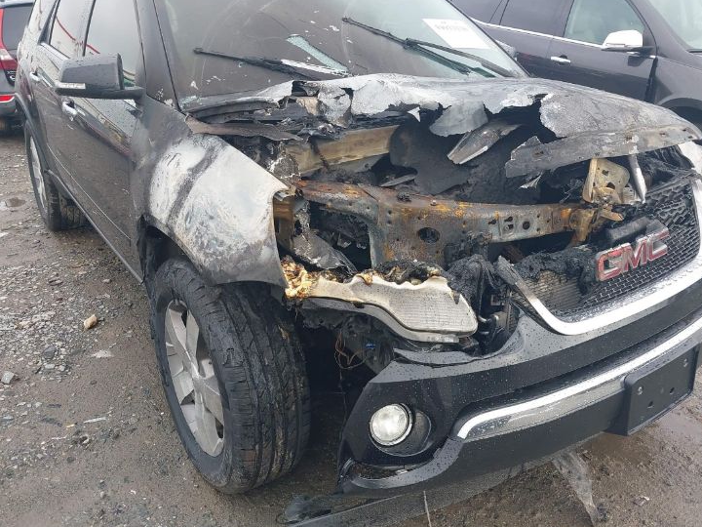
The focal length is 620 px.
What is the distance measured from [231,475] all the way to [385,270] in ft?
2.95

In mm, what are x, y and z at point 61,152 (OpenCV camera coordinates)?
(-1691, -648, 3665)

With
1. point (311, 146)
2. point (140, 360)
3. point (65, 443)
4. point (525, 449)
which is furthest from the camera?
point (140, 360)

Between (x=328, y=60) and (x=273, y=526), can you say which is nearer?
(x=273, y=526)

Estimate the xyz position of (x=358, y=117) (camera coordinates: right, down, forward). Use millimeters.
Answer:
(26, -517, 2195)

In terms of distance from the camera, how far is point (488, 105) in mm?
2254

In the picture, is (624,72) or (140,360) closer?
(140,360)

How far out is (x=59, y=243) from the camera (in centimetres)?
451

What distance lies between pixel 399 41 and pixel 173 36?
1.07 meters

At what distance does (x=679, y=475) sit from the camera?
94.7 inches

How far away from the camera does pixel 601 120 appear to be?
7.26 ft

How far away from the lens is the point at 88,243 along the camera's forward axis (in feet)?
14.7

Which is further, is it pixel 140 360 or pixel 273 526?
pixel 140 360

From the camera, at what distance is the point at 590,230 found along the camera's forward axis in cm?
216

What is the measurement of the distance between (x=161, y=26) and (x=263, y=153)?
936mm

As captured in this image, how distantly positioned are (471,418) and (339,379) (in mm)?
674

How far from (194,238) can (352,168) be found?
66 cm

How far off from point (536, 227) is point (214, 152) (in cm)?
111

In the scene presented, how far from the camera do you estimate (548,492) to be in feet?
7.68

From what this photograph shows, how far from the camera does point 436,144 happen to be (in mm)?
2339

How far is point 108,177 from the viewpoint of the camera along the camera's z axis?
289 cm

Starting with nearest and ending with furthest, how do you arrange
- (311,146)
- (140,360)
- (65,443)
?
(311,146) → (65,443) → (140,360)

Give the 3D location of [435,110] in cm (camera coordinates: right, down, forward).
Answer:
(31, -56, 227)
